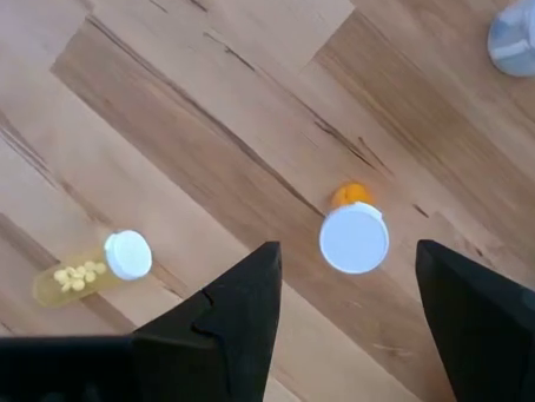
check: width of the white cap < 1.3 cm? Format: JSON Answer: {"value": false}
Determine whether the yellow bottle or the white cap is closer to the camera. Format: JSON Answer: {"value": "white cap"}
